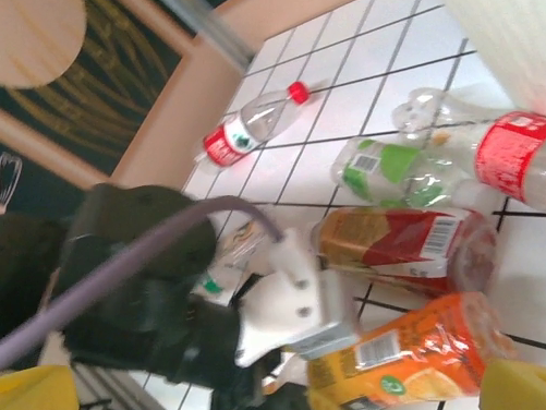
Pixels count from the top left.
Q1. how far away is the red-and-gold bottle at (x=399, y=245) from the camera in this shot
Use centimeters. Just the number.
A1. 32.9

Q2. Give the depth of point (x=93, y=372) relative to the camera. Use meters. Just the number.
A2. 0.689

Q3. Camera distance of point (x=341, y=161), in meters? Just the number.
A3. 0.437

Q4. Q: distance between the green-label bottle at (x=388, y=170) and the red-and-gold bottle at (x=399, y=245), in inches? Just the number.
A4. 3.5

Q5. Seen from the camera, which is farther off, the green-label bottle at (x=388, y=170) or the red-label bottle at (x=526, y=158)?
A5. green-label bottle

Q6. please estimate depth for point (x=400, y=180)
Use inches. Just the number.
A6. 14.8

